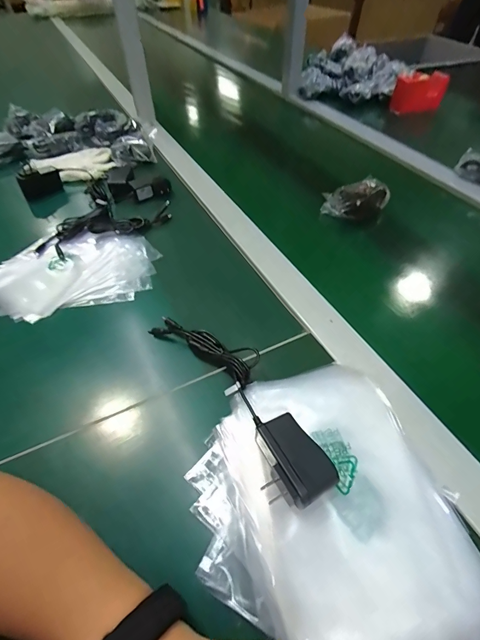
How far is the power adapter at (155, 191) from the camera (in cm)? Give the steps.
Endpoints: (133, 192), (171, 186)
Real span ≈ 7.2 cm
Apparent span = √((171 - 133)² + (192 - 186)²) = 38 px
Focal length ≈ 350 px
Depth = focal length · real span / apparent span = 350 · 7.2 / 38 = 66.3 cm
